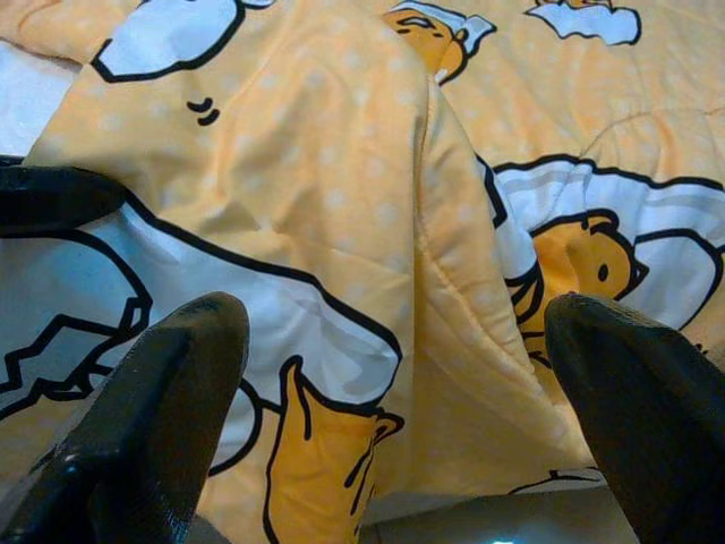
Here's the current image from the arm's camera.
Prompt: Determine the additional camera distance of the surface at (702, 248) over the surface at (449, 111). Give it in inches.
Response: 2.6

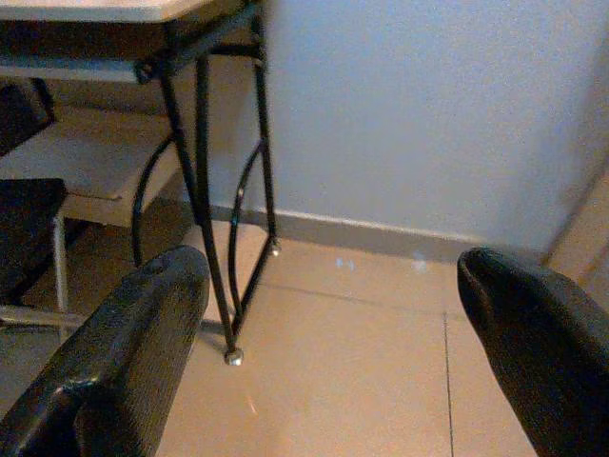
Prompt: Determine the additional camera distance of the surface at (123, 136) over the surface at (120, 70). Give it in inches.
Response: 17.8

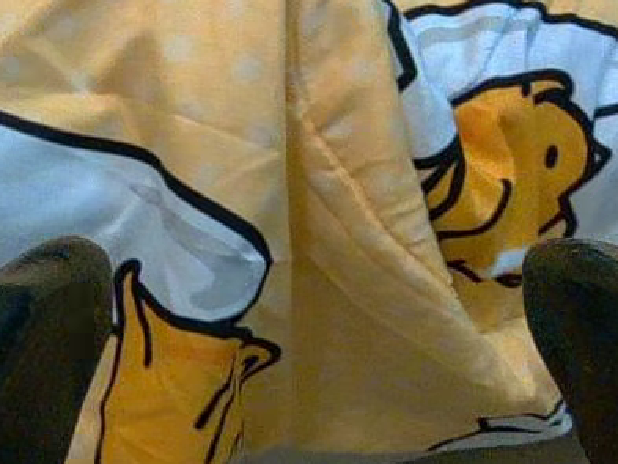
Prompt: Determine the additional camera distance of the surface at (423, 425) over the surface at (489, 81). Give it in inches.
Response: 4.8

